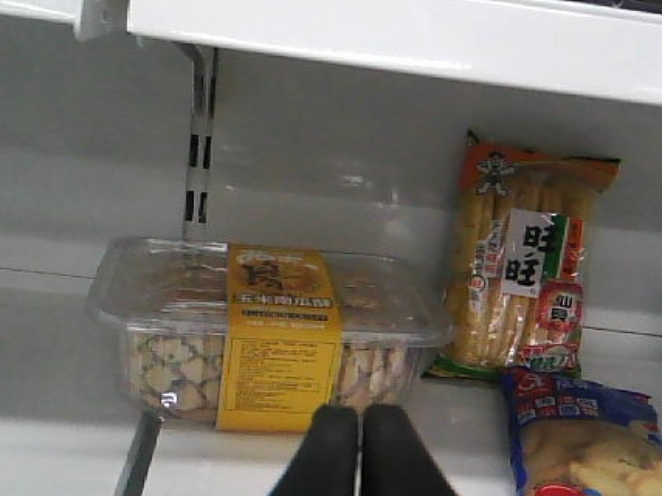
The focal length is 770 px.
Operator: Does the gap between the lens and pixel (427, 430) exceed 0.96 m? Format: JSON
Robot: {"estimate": false}
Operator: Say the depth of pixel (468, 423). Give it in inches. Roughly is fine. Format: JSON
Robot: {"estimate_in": 22}
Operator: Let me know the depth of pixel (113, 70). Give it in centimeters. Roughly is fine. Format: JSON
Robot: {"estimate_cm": 64}
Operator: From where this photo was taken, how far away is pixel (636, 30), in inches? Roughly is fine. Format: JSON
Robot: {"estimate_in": 11}
